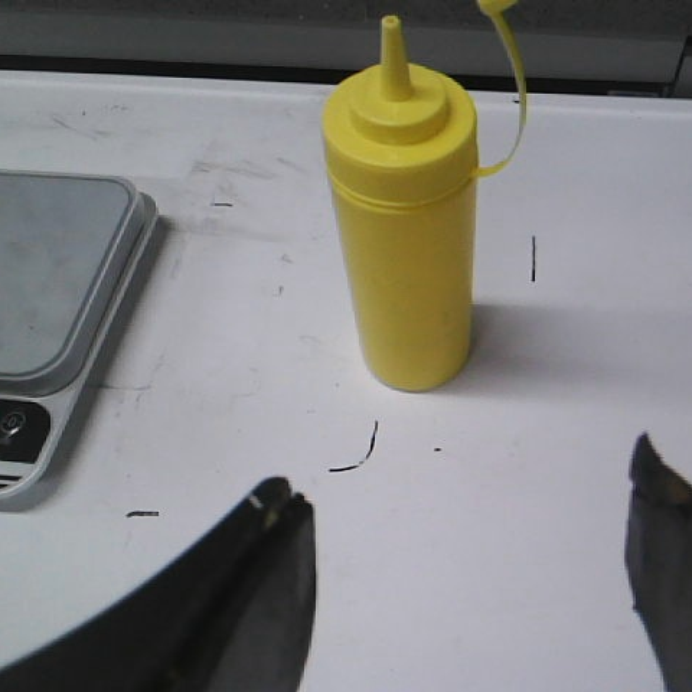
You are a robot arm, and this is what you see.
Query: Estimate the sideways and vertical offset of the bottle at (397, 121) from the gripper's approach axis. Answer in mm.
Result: left by 24 millimeters, up by 51 millimeters
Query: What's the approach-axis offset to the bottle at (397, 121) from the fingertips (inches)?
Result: 6.7 inches
